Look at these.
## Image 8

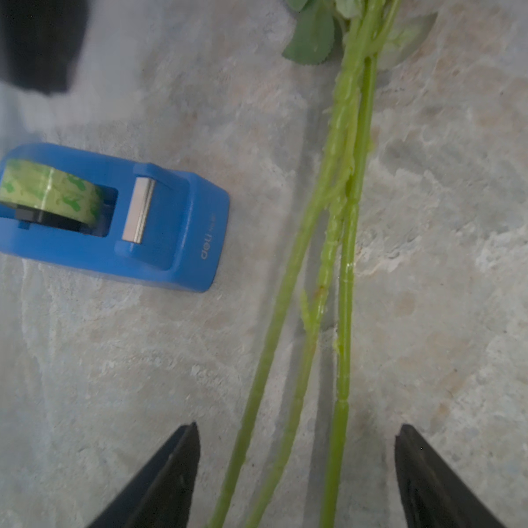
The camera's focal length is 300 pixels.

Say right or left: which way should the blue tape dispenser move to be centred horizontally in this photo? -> right
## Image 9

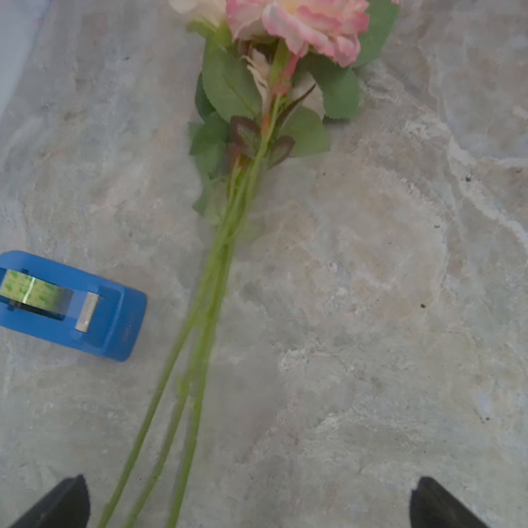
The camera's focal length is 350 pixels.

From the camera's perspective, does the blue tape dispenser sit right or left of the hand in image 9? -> left
